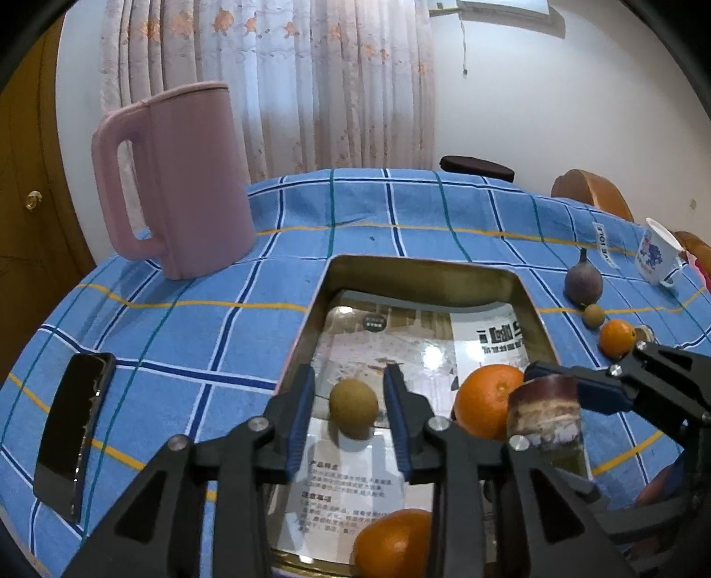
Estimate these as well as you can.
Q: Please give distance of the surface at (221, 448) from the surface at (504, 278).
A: approx. 20.7 cm
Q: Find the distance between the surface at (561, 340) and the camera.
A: approx. 18.1 cm
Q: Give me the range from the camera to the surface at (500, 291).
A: approx. 19.4 cm
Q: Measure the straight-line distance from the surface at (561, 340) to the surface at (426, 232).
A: approx. 20.8 cm
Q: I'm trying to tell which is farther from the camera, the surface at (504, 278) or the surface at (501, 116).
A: the surface at (501, 116)
